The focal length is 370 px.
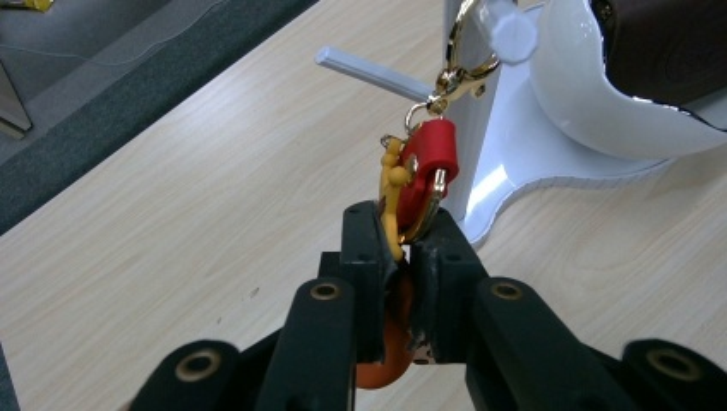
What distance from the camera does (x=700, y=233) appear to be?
9.47 inches

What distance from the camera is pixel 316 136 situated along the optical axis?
0.32 metres

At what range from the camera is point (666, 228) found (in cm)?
24.5

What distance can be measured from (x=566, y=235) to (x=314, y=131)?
0.21 metres

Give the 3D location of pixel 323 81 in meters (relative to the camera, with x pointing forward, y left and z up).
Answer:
(0.342, 0.037, 0.115)

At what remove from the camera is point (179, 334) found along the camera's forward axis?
275 millimetres

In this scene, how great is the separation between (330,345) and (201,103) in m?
0.35

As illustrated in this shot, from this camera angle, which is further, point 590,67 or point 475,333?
point 590,67

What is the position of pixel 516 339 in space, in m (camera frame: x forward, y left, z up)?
(0.060, -0.025, -0.022)

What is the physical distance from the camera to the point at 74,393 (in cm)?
27.1

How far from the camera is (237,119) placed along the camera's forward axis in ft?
1.12

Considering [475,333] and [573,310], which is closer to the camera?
[475,333]

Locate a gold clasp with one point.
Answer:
(460, 72)

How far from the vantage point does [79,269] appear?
307mm

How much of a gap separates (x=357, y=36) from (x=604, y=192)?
252mm

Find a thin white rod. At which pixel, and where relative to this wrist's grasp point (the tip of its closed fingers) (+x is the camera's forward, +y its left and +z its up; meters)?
(369, 72), offset (0.022, 0.007, 0.056)

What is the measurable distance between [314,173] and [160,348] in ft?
0.57

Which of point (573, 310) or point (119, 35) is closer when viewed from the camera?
point (573, 310)

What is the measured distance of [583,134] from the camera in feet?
0.75
